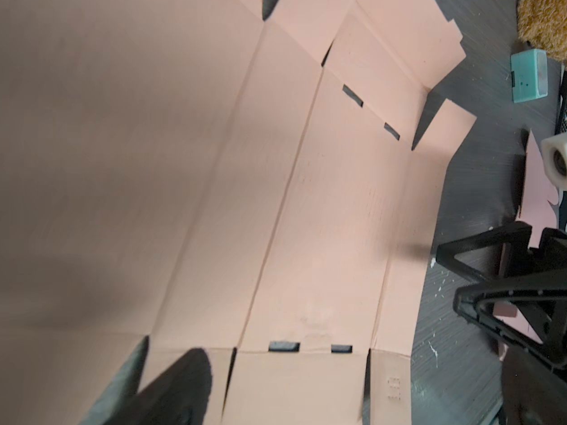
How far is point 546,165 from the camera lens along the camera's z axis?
0.568 ft

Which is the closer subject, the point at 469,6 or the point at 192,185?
the point at 192,185

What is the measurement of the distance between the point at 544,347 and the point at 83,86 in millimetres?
254

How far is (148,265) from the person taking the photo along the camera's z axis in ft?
0.443

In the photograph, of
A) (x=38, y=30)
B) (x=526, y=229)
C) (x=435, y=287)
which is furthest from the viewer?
(x=435, y=287)

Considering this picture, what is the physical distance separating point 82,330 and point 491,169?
14.82 inches

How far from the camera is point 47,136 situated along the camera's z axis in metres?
0.117

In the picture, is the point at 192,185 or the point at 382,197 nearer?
the point at 192,185

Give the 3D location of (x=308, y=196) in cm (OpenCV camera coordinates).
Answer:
(1.6, -0.9, 17.3)

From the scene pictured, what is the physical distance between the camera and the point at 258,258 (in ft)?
0.523

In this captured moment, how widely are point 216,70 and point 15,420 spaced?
0.434ft

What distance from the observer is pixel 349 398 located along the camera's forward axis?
0.655 feet

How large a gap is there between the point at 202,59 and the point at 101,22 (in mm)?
34

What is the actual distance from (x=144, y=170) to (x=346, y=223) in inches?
4.39

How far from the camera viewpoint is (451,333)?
27.7 centimetres

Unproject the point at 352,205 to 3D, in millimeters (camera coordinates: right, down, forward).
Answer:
(46, -4, 192)

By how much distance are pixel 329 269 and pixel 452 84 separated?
0.209 m

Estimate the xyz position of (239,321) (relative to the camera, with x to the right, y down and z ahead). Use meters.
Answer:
(-0.019, 0.048, 0.157)

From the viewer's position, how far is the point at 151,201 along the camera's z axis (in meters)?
0.134

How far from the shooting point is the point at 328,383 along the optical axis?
189 millimetres

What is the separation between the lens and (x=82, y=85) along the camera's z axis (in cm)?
12.0

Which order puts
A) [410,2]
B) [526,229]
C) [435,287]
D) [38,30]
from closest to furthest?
1. [38,30]
2. [410,2]
3. [526,229]
4. [435,287]

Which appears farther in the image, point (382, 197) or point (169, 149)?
point (382, 197)
